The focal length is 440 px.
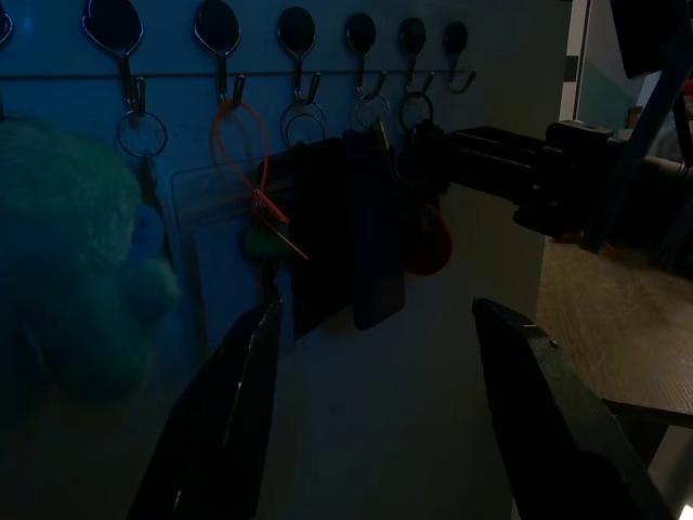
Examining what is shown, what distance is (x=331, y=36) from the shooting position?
0.747ft

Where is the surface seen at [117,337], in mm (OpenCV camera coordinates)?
(-77, 26, 144)

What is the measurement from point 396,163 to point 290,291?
0.325ft

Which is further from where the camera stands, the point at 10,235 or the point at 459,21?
the point at 459,21

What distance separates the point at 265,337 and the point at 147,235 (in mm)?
86

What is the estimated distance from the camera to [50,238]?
0.427 feet

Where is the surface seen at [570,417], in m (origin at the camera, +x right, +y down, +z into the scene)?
(0.035, 0.025, 0.070)

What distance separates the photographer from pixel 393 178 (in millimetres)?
252

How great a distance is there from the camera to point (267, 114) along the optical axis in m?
0.21

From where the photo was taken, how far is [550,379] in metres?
0.08

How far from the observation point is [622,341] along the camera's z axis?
0.49m

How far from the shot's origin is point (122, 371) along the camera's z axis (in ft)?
0.48

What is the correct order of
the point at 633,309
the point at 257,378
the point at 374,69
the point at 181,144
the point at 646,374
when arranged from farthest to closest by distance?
1. the point at 633,309
2. the point at 646,374
3. the point at 374,69
4. the point at 181,144
5. the point at 257,378

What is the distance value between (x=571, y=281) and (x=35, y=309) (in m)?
0.66

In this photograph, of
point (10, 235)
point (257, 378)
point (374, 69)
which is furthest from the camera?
point (374, 69)

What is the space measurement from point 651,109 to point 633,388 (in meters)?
0.33

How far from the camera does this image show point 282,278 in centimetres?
22.6

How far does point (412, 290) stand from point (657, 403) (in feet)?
0.88

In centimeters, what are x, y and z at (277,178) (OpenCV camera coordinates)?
(-3.5, -3.9, 21.5)

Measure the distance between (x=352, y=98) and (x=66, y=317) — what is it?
0.18 meters

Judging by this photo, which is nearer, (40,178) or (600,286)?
(40,178)

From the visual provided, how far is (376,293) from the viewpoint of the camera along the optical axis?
25.5cm

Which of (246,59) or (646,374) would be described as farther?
(646,374)
